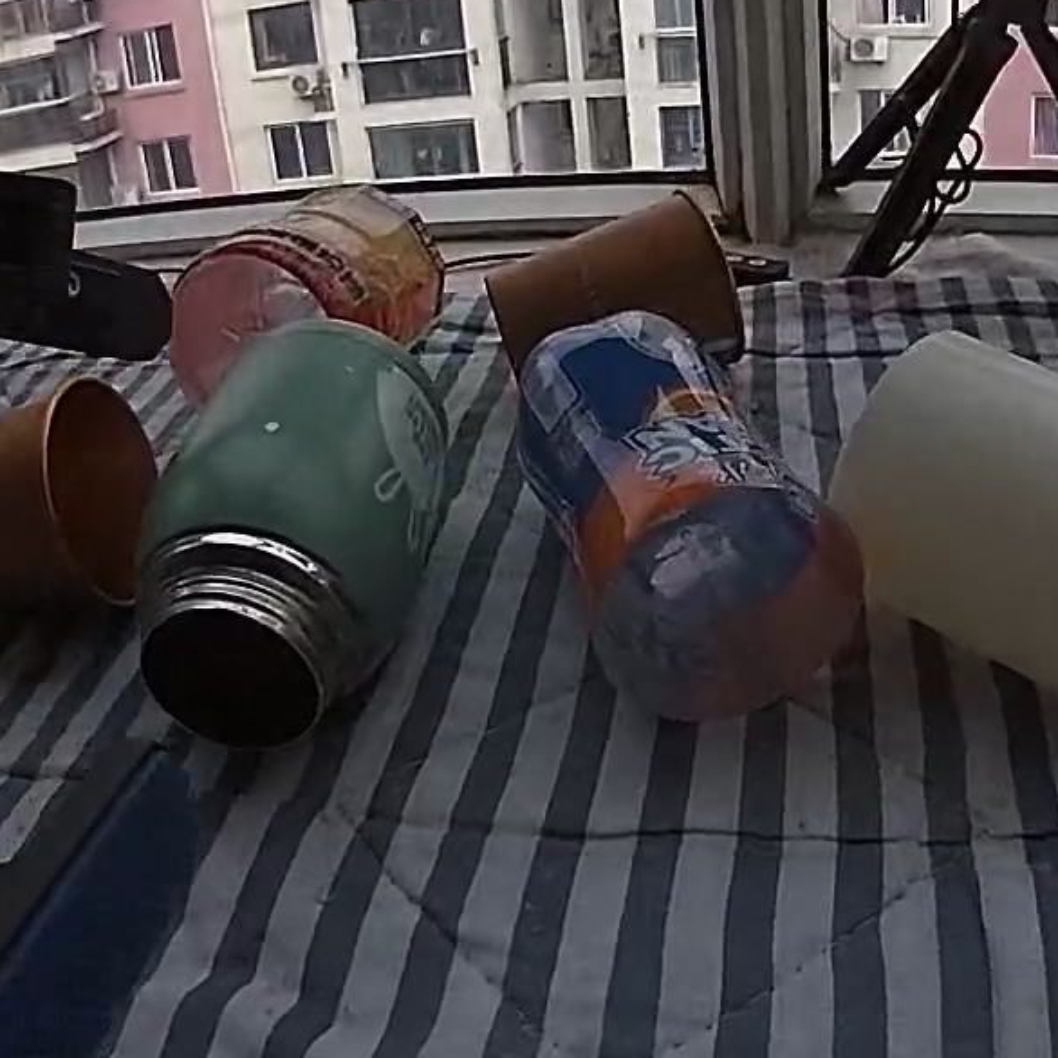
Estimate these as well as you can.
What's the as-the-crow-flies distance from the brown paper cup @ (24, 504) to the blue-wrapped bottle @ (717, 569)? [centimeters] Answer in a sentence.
The actual distance between the brown paper cup @ (24, 504) and the blue-wrapped bottle @ (717, 569) is close to 19.9 cm.

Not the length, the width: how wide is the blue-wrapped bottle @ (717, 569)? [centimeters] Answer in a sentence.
Edge to edge, the blue-wrapped bottle @ (717, 569) spans 5.3 cm.

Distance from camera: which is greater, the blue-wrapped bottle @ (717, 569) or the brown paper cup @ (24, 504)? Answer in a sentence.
When the blue-wrapped bottle @ (717, 569) and the brown paper cup @ (24, 504) are compared by camera distance, the farther is the brown paper cup.

